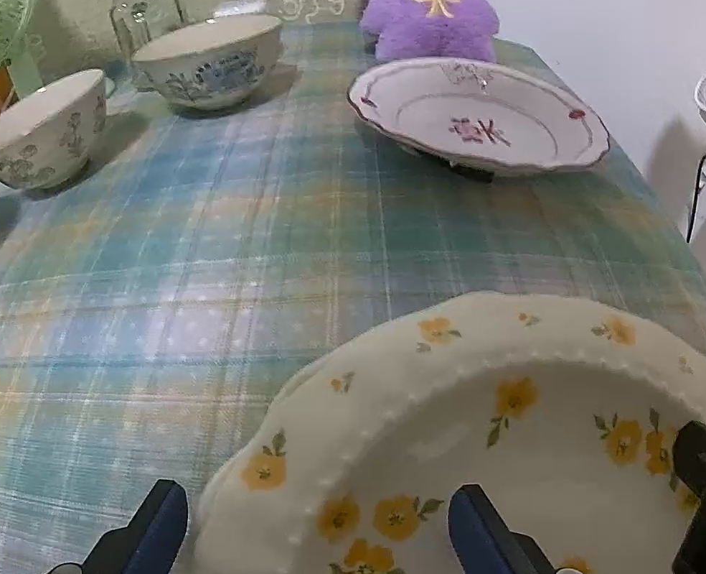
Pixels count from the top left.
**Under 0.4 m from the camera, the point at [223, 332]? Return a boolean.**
True

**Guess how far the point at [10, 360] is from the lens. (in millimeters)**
179 mm

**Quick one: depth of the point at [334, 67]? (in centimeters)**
39.5 cm

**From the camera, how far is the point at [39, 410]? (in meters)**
0.159 m

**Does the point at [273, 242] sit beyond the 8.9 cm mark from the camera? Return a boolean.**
True

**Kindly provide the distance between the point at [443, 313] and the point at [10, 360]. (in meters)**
0.214 m

